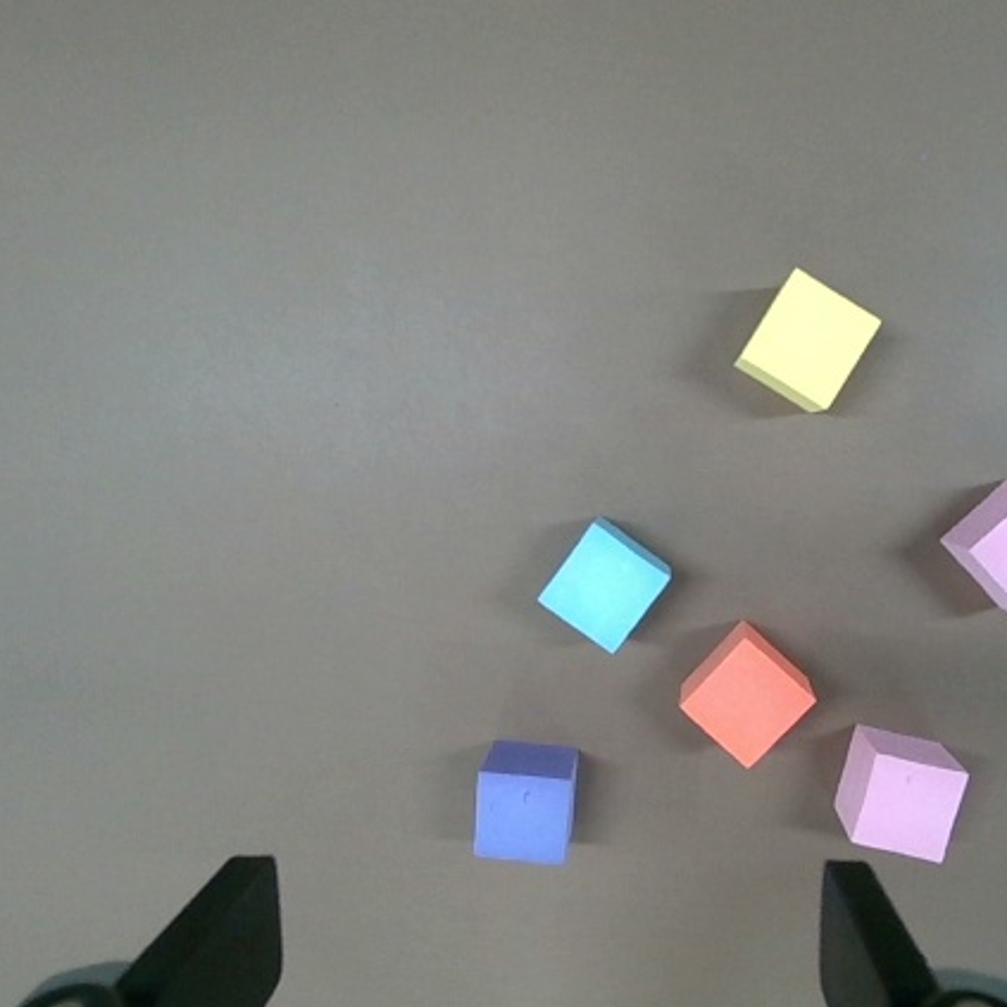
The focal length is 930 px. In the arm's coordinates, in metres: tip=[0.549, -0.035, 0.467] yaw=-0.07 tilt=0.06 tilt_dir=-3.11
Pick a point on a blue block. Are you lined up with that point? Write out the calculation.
Blue block: pixel (608, 579)
Going straight down, the gripper lands at: (630, 602)
Error right in the picture ≈ -0.013 m
Error up in the picture ≈ 0.014 m
Picture right, in the arm's axes = (cos(yaw), sin(yaw)) = (cos(-0.07), sin(-0.07)) = (0.998, -0.070)
Picture up, in the arm's axes = (-sin(yaw), cos(yaw)) = (0.070, 0.998)
Move = error right × picture right + error up × picture up = -0.013 × (0.998, -0.070) + 0.014 × (0.070, 0.998) = (-0.012, 0.015) m
Goal = tip + move = (0.549, -0.035) + (-0.012, 0.015) = (0.537, -0.020) m
Distance to move = √((-0.012)² + 0.015²) = 0.019 m
Lined up (within 0.02 m)? 0.019 < 0.02, so yes
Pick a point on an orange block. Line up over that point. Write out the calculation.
Orange block: pixel (746, 696)
Going straight down, the gripper lands at: (630, 602)
Error right in the picture ≈ 0.071 m
Error up in the picture ≈ -0.061 m
Picture right, in the arm's axes = (cos(yaw), sin(yaw)) = (cos(-0.07), sin(-0.07)) = (0.998, -0.070)
Picture up, in the arm's axes = (-sin(yaw), cos(yaw)) = (0.070, 0.998)
Move = error right × picture right + error up × picture up = 0.071 × (0.998, -0.070) + (-0.061) × (0.070, 0.998) = (0.067, -0.066) m
Goal = tip + move = (0.549, -0.035) + (0.067, -0.066) = (0.616, -0.101) m
Distance to move = √(0.067² + (-0.066)²) = 0.094 m
Lined up already (within 0.02 m)? 0.094 ≥ 0.02, so no
